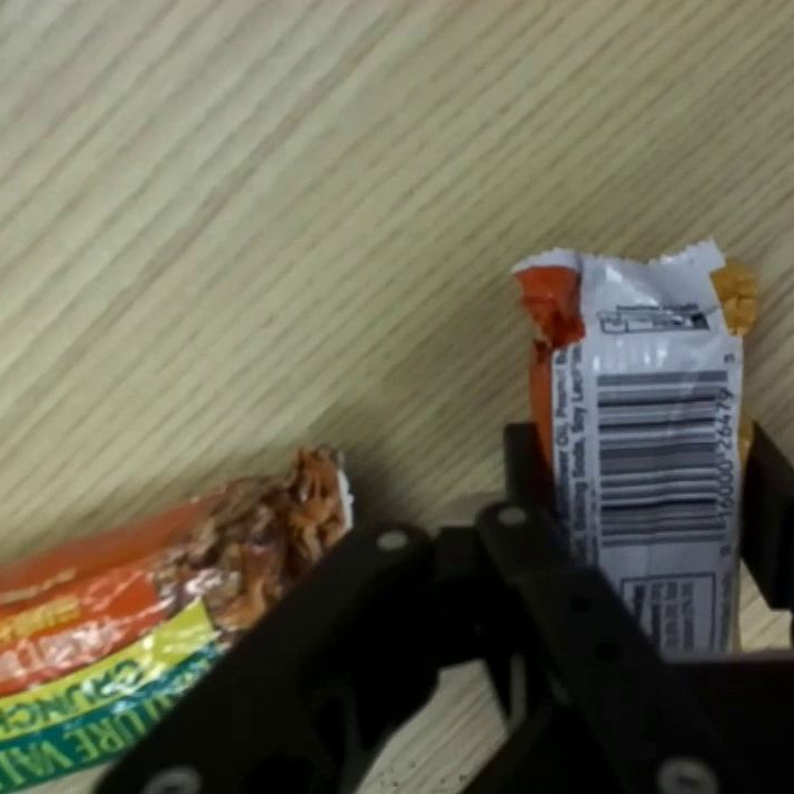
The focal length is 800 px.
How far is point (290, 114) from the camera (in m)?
0.159
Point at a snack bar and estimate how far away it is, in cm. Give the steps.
Position in the image: (646, 442)
Edge pixels: (546, 456), (739, 446)
Span in the image = sqrt((739 - 546)^2 + (456 - 446)^2) = 193 px
Physical span: about 3.4 cm
Distance = focal length * physical span / span in the image = 800 * 3.4 / 193 = 14.1 cm
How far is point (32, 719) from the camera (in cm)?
14.9
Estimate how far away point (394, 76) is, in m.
0.159
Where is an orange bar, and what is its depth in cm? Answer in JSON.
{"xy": [30, 661], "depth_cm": 14.6}
